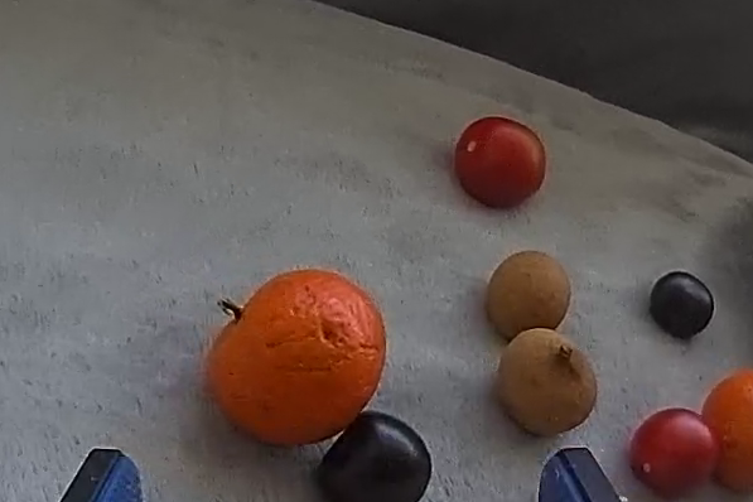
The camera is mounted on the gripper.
- Could the gripper sweep through the whole right half of the photo and hit the red cherry tomato @ column 498, row 159?
- yes
- Which way would a fan aimed from the red cherry tomato @ column 498, row 159 at the dark fruit @ column 372, row 472 push the air, right or left as seen by the camera?
- left
- Which is safer from a crop that removes the top part of the photo, the red cherry tomato @ column 498, row 159 or the dark fruit @ column 372, row 472?
- the dark fruit
- A caption banner slides in from one edge of the photo. From which edge, bottom or top, must it come to cover the red cherry tomato @ column 498, row 159 before the dark fruit @ column 372, row 472?
- top
